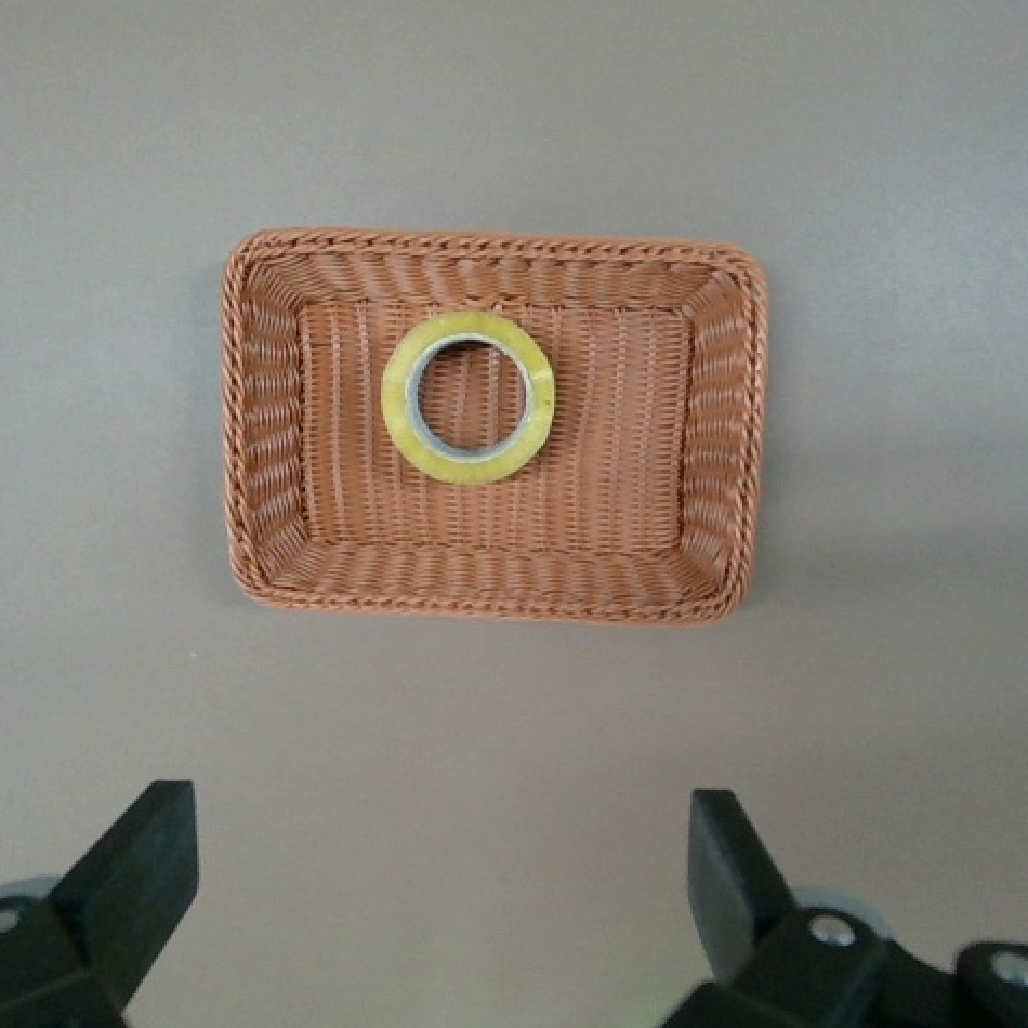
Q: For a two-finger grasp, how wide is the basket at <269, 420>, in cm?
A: 24.2 centimetres
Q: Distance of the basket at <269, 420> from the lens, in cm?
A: 57.1 centimetres
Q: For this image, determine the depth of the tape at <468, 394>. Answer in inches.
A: 23.3 inches
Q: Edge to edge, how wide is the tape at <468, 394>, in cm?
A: 11.0 centimetres
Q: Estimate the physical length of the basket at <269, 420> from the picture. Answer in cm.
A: 34.4 centimetres
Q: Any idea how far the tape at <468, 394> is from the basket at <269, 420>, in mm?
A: 138 millimetres
